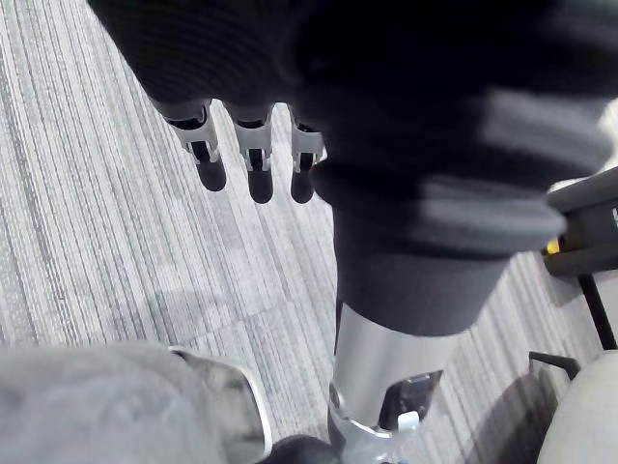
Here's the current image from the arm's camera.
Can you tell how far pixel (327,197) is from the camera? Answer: 6.4 centimeters
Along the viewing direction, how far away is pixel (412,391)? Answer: 7.7 centimeters
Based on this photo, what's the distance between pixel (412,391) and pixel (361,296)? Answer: 3.2 centimeters
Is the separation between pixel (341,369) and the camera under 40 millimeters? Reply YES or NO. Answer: NO
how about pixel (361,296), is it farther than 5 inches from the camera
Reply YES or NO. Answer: NO
